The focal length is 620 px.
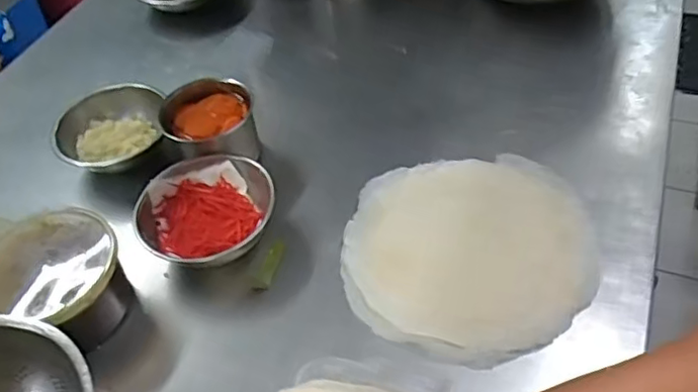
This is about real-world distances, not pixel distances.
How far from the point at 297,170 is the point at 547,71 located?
1.258 feet

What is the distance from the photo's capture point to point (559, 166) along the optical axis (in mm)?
761

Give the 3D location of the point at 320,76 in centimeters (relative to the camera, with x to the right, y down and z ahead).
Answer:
(-4.5, -18.8, 97.3)

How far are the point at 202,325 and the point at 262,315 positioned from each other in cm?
6.6

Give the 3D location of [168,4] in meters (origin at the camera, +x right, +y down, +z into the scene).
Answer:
(-0.300, -0.319, 1.028)

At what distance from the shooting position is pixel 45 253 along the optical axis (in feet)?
2.115

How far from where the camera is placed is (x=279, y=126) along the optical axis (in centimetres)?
85.7

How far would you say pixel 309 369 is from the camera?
1.958 feet

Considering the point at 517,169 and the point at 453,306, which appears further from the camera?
the point at 517,169

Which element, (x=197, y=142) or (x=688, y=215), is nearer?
(x=197, y=142)

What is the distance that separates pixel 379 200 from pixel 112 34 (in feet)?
1.818

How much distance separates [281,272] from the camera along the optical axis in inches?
27.74

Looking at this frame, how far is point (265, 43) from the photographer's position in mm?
1046

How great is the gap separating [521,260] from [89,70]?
2.317 ft

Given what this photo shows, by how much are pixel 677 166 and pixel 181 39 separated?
146.7 centimetres

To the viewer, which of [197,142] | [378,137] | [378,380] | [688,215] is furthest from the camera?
[688,215]

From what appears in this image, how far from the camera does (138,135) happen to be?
0.830 metres

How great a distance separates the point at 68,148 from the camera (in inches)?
32.12

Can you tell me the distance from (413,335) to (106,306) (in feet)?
1.097

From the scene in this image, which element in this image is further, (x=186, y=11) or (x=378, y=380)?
(x=186, y=11)

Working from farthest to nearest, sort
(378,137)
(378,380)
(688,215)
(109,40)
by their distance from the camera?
1. (688,215)
2. (109,40)
3. (378,137)
4. (378,380)

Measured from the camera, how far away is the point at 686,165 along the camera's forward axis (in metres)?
1.802

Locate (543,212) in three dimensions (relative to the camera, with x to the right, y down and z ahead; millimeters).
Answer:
(226, 19, 719)
